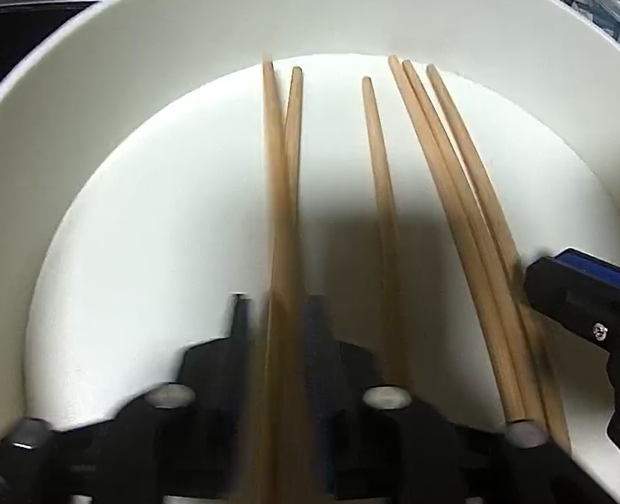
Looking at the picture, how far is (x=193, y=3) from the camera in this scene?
14.2cm

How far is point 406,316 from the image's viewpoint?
15.7 cm

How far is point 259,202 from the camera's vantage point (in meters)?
0.16

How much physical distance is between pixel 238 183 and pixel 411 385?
9.4 cm

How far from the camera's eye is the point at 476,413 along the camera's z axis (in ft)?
0.48

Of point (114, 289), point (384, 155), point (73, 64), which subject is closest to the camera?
point (73, 64)

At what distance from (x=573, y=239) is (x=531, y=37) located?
0.09 m

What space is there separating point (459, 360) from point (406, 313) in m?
0.03

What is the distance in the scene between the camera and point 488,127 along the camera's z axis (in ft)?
0.63

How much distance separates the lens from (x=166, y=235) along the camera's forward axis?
0.15 m

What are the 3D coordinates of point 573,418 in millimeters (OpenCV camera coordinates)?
(103, 68, 150)

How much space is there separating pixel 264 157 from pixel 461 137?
84mm

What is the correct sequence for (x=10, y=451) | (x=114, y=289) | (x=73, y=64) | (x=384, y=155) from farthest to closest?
(x=384, y=155) > (x=114, y=289) > (x=73, y=64) > (x=10, y=451)

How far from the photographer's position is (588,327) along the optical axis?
11.5 centimetres

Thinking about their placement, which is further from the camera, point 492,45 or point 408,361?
point 492,45

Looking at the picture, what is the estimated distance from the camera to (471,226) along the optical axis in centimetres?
17.1

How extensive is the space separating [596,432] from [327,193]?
147 millimetres

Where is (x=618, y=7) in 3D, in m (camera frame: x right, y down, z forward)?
(0.185, -0.133, 0.196)

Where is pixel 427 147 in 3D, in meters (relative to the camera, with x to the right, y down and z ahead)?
(0.048, -0.041, 0.180)

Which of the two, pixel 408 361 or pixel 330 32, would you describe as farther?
pixel 330 32

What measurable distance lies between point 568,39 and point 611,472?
18.1 cm

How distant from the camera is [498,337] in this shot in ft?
0.51
